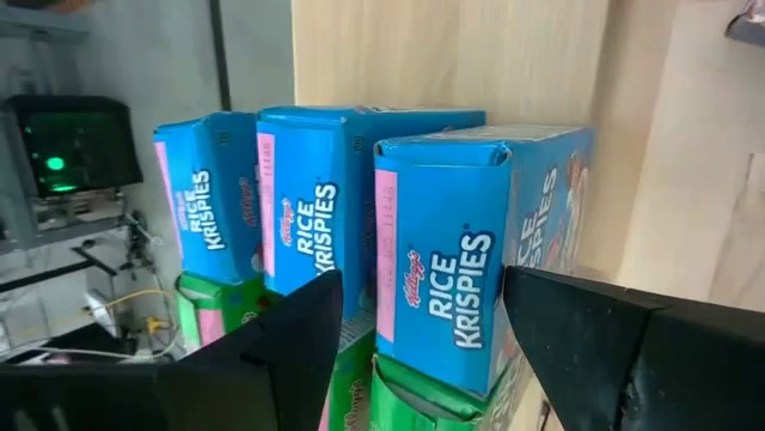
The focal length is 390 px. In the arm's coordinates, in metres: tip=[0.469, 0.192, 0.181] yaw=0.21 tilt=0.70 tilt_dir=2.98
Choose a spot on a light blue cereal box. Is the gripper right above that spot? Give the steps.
Light blue cereal box: pixel (479, 263)
Where the gripper would land: (425, 285)
Offset right in the image ≈ 0.016 m
Offset up in the image ≈ 0.008 m
Image right, in the arm's axes = (cos(yaw), sin(yaw)) = (cos(0.21), sin(0.21)) = (0.978, 0.208)
Image up, in the arm's axes = (-sin(yaw), cos(yaw)) = (-0.208, 0.978)
Move = offset right × image right + offset up × image up = 0.016 × (0.978, 0.208) + 0.008 × (-0.208, 0.978) = (0.014, 0.011) m
Goal = tip + move = (0.469, 0.192) + (0.014, 0.011) = (0.483, 0.203) m
Length of the move = √(0.014² + 0.011²) = 0.018 m
Lined up (within 0.02 m)? 0.018 < 0.02, so yes
